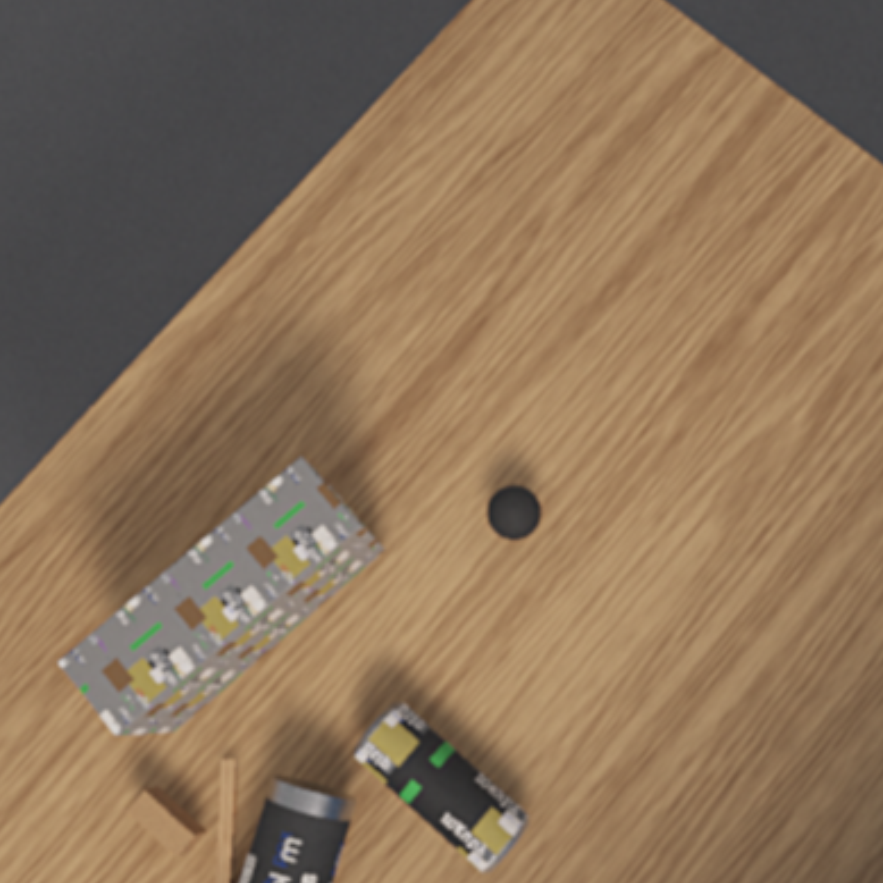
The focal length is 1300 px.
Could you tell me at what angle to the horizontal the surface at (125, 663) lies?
0 degrees.
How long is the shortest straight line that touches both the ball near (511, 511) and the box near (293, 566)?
3.3 inches.
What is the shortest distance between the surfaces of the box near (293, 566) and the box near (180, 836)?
1.7 inches.
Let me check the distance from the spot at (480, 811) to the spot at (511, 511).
8.7 inches.
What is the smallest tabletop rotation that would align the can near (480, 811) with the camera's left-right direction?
41 degrees.
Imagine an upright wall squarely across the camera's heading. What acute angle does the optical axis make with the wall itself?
12 degrees.
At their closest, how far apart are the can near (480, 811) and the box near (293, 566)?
3.8 inches.
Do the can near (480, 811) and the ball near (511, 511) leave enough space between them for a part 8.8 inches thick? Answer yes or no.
No.
